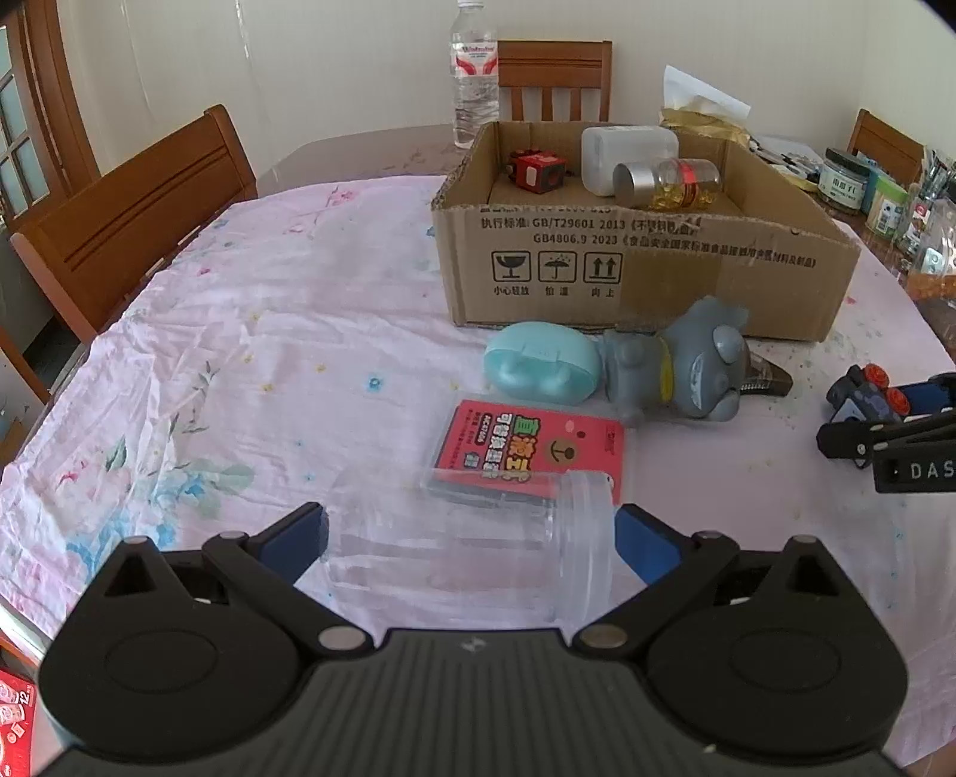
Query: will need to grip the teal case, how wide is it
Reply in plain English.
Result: Close to 57 mm.
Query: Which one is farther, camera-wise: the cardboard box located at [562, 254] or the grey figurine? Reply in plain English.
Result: That would be the cardboard box.
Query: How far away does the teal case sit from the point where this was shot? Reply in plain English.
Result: 208 mm.
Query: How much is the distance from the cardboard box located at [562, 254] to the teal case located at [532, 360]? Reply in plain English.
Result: It comes to 58 mm.
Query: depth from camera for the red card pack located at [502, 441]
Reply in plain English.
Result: 192 mm or so.
